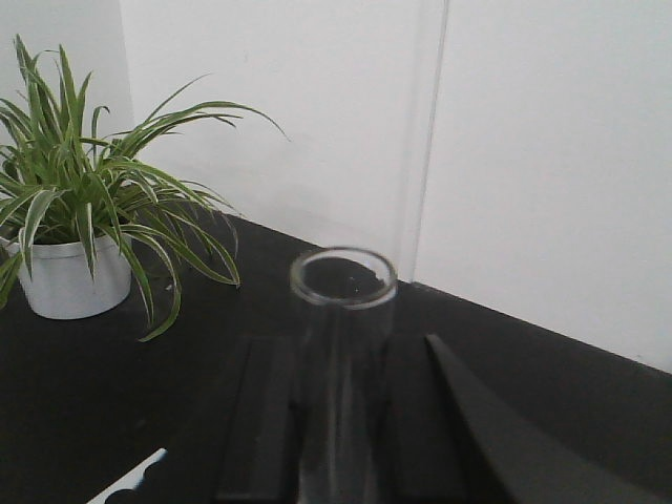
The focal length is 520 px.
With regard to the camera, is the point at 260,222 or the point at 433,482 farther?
the point at 260,222

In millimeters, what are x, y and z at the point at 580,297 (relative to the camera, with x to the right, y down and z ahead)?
(352, 91, 759)

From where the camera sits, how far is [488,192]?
78.7 cm

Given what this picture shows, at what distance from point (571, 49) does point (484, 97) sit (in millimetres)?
124

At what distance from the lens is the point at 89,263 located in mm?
605

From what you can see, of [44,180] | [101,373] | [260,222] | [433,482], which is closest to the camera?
[433,482]

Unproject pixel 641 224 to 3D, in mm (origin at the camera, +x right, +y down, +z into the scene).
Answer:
(395, -14, 683)

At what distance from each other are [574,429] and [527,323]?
21.5cm

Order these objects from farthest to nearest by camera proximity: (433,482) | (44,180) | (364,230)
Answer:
(364,230) → (44,180) → (433,482)

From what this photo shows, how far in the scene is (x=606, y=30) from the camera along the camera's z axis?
2.092 feet

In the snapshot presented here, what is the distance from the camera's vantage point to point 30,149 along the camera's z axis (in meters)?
0.722

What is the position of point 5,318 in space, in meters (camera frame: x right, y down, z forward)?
(-0.474, 0.120, 0.751)

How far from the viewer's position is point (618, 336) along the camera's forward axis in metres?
0.746

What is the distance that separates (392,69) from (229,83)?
1.183 ft

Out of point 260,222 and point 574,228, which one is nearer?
point 574,228

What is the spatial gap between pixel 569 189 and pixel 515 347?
0.236 m

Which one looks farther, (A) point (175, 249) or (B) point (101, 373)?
(A) point (175, 249)

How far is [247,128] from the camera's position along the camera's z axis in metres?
1.026

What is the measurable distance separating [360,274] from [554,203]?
701mm

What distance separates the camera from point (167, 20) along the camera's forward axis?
1.058 metres

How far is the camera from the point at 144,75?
3.786 ft

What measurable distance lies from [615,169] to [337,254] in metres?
0.678

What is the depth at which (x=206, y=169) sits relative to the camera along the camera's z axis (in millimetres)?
1136
